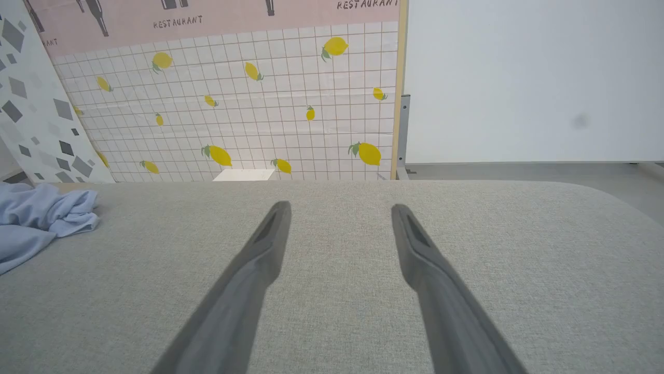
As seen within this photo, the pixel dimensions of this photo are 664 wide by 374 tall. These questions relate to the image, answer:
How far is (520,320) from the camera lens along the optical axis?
21.2 centimetres

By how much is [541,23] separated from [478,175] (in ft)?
1.766

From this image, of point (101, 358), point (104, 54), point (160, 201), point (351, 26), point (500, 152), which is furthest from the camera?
point (500, 152)

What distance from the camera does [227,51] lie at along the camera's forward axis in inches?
29.52

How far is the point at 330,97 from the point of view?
0.783 meters

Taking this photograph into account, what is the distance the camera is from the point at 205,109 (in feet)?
2.801

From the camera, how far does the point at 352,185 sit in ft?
1.403

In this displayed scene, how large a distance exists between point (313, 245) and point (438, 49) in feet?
2.724

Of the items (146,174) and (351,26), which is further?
(146,174)

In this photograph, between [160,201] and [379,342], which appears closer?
[379,342]

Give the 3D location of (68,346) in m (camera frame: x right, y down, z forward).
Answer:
(-0.225, 0.136, 0.203)

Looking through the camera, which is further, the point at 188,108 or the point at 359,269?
the point at 188,108

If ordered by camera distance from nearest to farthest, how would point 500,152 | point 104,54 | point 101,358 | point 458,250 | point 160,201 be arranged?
point 101,358
point 458,250
point 160,201
point 104,54
point 500,152

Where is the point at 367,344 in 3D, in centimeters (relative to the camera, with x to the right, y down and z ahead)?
(2.8, 12.4, 20.1)

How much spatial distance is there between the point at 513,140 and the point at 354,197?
0.874 meters

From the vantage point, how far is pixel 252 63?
29.92 inches

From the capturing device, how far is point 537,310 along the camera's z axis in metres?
0.219

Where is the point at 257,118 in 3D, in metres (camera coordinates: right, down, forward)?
(-0.250, -0.231, 0.847)

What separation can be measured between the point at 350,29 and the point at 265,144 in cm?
45.1

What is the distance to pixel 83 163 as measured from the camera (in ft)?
3.402

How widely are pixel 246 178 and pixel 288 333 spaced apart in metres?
0.749

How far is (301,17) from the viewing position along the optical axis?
68.2 centimetres

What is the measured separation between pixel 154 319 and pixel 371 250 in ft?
0.719
